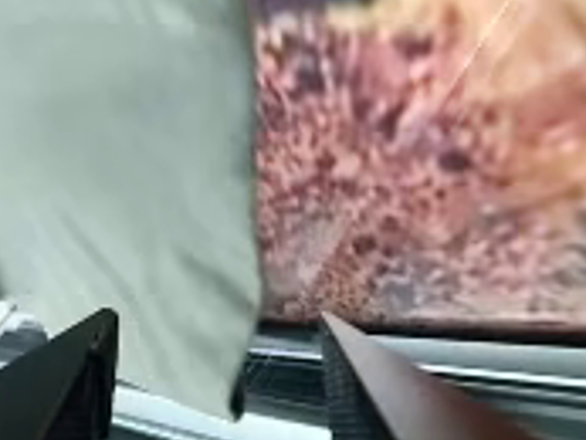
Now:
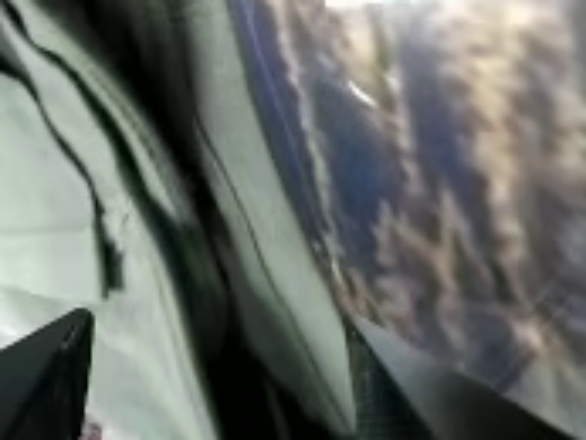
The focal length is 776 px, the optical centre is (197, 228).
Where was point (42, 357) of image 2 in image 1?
on the gripper
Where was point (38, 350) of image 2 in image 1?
on the gripper
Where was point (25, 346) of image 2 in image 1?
on the gripper
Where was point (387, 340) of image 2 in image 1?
on the gripper
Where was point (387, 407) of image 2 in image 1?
on the gripper
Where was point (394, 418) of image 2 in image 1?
on the gripper
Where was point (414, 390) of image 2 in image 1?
on the gripper
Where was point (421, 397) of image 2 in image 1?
on the gripper
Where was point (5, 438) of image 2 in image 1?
on the gripper
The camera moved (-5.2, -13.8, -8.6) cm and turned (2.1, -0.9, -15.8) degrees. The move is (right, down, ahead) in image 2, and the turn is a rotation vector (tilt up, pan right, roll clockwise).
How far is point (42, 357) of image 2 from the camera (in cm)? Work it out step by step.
Same point in image 1: it moves with the camera, so can't triangulate
Depth ~ 13.7 cm
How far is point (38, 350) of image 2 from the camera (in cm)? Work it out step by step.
Same point in image 1: it moves with the camera, so can't triangulate
Depth ~ 14.0 cm
